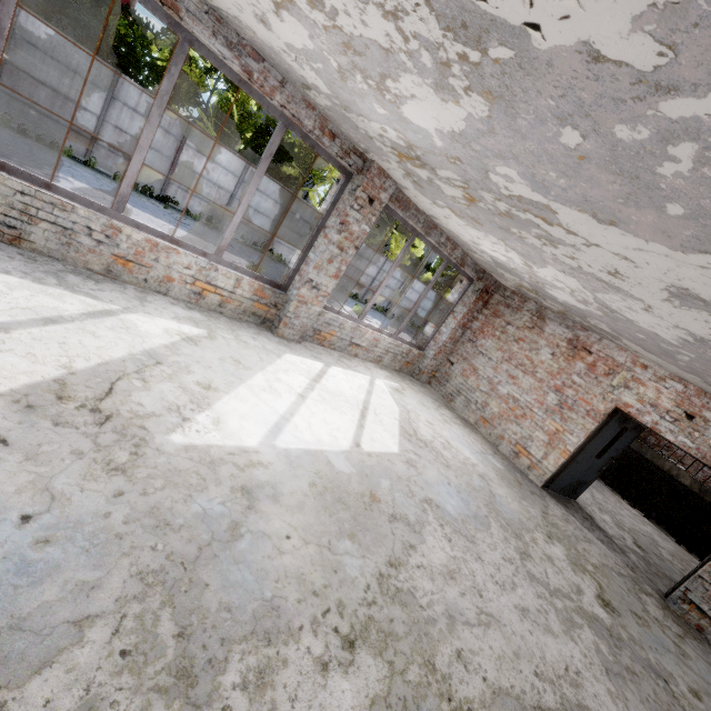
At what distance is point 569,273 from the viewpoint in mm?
4621

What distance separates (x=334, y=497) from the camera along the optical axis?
335 cm

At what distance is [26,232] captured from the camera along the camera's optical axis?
3.88 metres

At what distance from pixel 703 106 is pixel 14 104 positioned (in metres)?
19.7

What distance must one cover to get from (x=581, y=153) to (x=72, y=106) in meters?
18.8

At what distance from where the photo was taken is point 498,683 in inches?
102

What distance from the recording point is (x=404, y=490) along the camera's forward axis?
4184 millimetres

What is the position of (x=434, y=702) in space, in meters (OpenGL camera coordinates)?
(0.49, -2.15, -2.20)

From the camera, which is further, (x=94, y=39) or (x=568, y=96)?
(x=94, y=39)

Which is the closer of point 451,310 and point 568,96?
point 568,96

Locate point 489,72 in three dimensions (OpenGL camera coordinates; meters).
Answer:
(0.75, 1.59, -2.00)

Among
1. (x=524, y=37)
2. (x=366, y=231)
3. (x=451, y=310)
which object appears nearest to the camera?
(x=524, y=37)

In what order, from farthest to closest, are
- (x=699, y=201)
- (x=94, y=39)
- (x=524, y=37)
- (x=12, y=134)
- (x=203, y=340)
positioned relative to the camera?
(x=94, y=39)
(x=12, y=134)
(x=203, y=340)
(x=699, y=201)
(x=524, y=37)

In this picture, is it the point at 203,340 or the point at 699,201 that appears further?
the point at 203,340

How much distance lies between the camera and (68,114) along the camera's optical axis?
541 inches

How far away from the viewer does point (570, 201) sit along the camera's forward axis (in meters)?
2.81

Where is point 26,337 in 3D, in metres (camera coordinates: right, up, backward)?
(-2.65, 0.15, -2.86)

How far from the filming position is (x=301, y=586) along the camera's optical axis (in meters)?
2.36

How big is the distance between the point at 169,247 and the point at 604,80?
187 inches

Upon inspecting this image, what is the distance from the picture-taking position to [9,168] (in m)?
3.63

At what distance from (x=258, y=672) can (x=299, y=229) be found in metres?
21.6

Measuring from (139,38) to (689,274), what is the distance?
21.2m

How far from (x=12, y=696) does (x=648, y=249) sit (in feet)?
14.2
